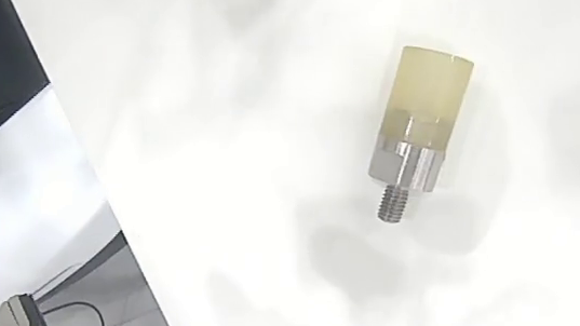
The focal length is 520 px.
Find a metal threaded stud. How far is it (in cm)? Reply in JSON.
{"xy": [420, 128], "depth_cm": 18.6}
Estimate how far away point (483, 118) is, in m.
0.199
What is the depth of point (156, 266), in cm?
24.7
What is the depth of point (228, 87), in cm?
21.7
